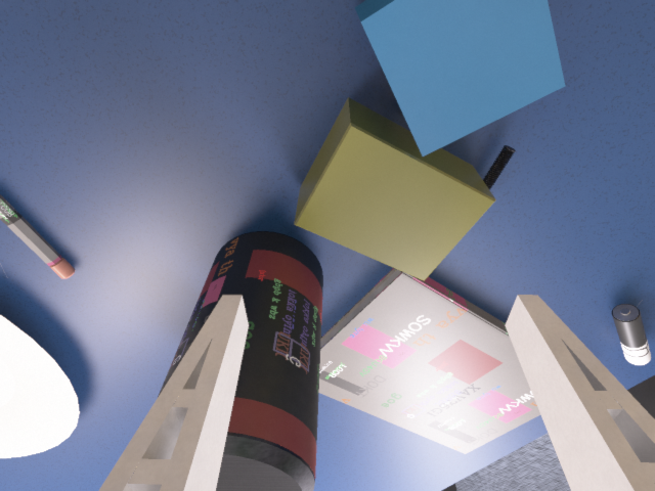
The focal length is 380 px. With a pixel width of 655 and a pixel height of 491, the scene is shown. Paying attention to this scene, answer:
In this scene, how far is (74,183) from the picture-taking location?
0.663ft

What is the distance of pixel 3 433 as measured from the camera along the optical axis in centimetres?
33.4

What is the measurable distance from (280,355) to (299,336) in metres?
0.016

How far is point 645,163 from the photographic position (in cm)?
19.0

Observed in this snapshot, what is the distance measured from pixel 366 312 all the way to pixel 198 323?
0.109m

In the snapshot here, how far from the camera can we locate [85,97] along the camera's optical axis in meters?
0.176

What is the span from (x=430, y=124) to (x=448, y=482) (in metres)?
0.402

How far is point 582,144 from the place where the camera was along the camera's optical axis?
7.28 inches

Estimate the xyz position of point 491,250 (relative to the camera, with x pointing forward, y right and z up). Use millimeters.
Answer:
(223, 95, -3)

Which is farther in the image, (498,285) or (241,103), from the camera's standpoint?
(498,285)

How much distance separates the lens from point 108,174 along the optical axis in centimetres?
19.9

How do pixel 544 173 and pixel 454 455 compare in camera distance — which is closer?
pixel 544 173

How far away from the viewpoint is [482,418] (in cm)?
30.8

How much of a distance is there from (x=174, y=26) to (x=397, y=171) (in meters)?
0.110

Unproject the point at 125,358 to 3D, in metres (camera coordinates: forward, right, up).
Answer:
(0.288, -0.151, -0.085)

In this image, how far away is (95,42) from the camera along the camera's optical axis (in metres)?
0.163
